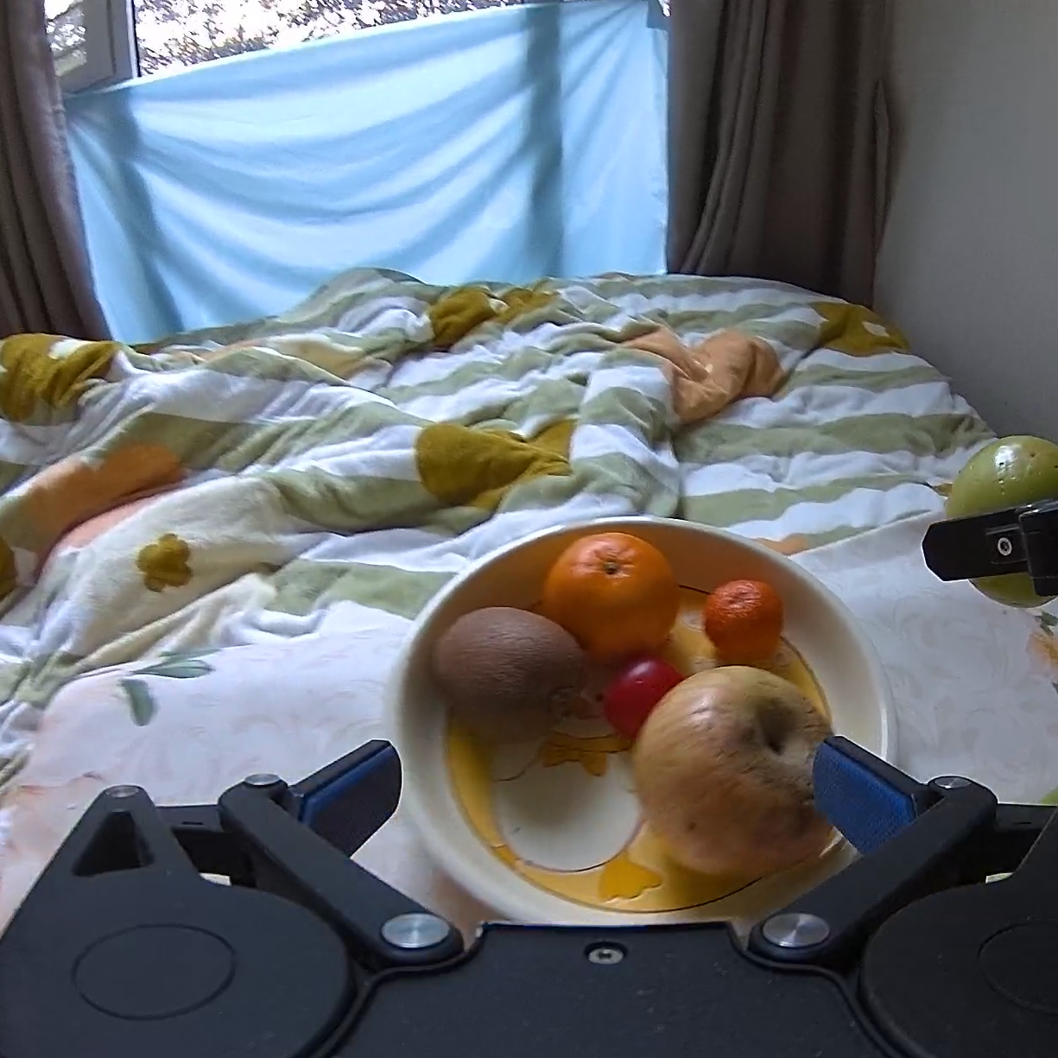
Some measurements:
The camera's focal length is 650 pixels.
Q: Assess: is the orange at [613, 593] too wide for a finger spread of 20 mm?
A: Yes.
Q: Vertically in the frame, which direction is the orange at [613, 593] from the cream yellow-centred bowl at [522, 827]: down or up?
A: Up.
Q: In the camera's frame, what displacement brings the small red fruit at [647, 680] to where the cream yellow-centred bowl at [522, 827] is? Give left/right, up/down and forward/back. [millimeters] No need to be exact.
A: Left by 47 mm, then down by 54 mm, then back by 18 mm.
